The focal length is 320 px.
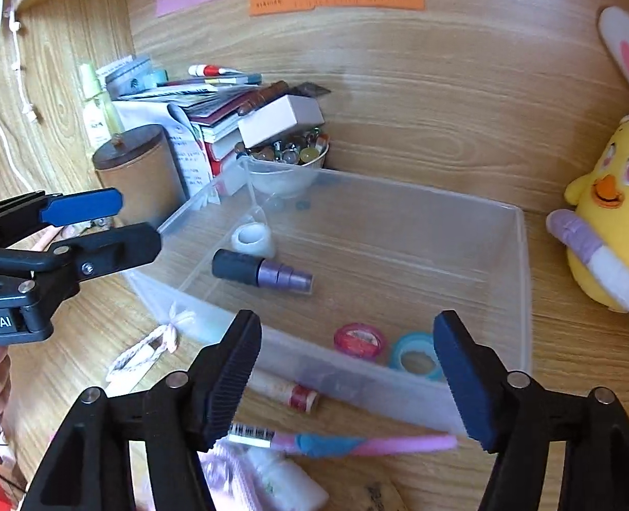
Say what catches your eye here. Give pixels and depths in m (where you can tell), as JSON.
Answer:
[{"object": "white tape roll", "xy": [251, 239], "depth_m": 0.291}, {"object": "clear bin", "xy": [522, 286]}, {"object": "blue tape roll", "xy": [416, 356], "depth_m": 0.200}, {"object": "pink pot", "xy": [360, 342], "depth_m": 0.210}, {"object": "white bottle", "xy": [287, 486], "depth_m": 0.137}, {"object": "red-capped stick", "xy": [287, 392], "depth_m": 0.192}]

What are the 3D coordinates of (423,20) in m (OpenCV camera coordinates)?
(0.102, -0.231, 0.237)

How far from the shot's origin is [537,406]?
5.7 centimetres

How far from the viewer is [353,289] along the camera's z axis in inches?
10.48

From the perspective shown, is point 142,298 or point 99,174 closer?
point 142,298

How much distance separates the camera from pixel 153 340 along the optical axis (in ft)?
0.794

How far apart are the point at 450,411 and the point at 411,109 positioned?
0.296 metres

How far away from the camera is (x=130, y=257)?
0.412 ft

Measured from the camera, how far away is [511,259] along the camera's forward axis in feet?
0.633

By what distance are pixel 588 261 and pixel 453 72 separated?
0.221 metres

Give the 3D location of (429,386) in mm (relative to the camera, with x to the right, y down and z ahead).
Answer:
(50, 60, 127)

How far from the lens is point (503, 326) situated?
0.170 m

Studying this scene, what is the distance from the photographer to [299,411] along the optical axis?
0.643 feet

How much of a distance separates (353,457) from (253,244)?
7.36 inches

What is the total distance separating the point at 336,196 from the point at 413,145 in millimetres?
130

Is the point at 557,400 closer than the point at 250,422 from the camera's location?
Yes

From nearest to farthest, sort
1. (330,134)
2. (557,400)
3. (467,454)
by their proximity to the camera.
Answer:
(557,400) < (467,454) < (330,134)

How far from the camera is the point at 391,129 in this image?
0.335 m
